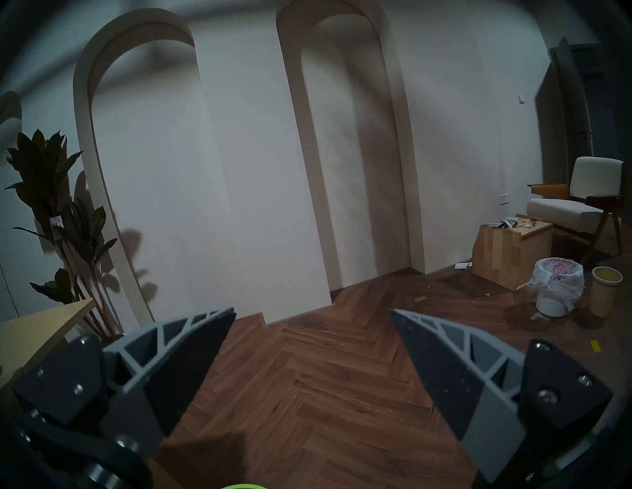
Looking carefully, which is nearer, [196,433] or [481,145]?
[196,433]

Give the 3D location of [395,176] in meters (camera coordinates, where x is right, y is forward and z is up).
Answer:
(0.648, 1.832, 0.524)

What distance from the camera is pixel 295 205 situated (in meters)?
1.513

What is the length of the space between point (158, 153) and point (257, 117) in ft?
2.241

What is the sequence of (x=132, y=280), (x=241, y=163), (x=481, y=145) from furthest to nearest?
(x=481, y=145) → (x=132, y=280) → (x=241, y=163)

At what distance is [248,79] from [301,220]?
89.1 cm

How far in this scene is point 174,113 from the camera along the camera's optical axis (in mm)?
1385

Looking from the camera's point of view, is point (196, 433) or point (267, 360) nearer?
point (196, 433)

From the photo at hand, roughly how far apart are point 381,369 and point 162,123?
1873mm

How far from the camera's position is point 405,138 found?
1.674m

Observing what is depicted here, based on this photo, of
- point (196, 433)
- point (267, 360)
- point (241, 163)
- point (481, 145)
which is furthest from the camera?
point (481, 145)

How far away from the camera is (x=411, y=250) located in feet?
6.465

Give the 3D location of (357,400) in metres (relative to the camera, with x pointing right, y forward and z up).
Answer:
(0.187, 0.936, -0.646)

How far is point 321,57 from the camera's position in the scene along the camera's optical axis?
5.013ft

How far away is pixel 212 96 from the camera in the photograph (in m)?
1.265

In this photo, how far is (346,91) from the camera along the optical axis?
5.296 ft

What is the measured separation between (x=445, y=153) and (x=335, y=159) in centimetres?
82.5

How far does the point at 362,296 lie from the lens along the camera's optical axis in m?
1.732

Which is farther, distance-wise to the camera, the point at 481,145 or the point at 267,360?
the point at 481,145

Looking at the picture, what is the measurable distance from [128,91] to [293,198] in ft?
4.217

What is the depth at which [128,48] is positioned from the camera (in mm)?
1204

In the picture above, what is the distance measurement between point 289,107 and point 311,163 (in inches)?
15.88

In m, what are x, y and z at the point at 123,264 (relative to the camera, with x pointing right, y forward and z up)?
(-1.226, 1.424, -0.135)
